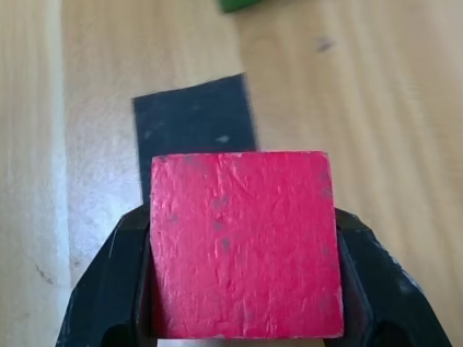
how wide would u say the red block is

roughly 1.7 in

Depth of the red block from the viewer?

3.9 in from the camera.

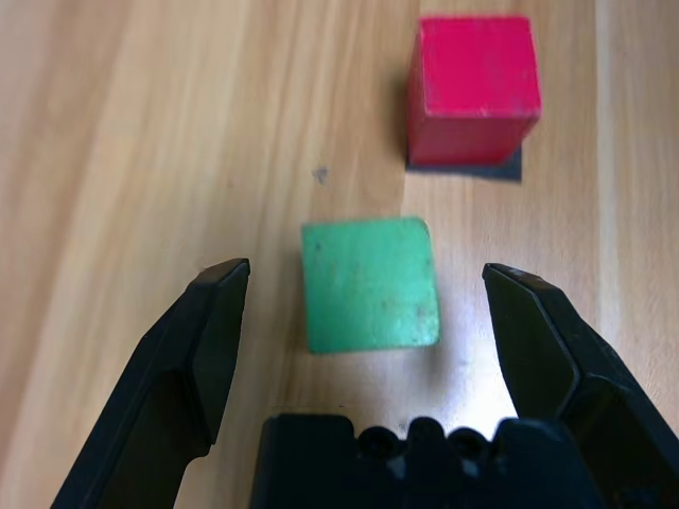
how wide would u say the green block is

roughly 1.5 in

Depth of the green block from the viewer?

4.7 in from the camera.

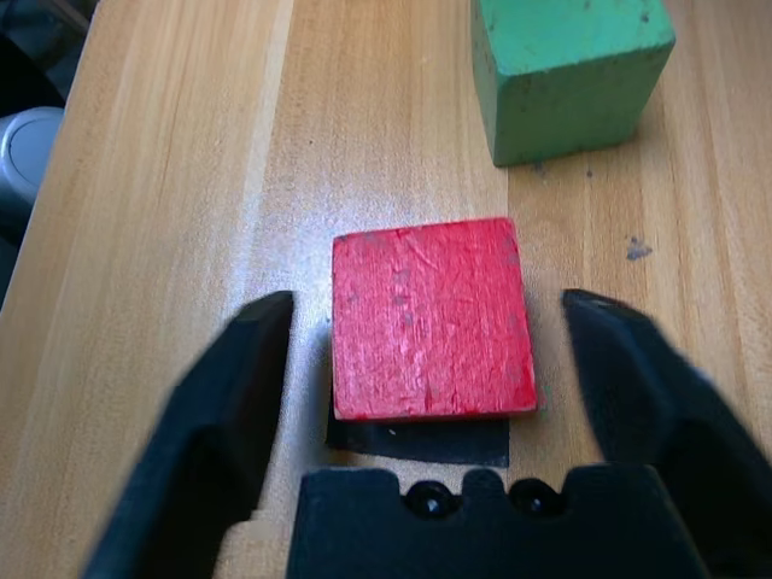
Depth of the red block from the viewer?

3.9 in from the camera.

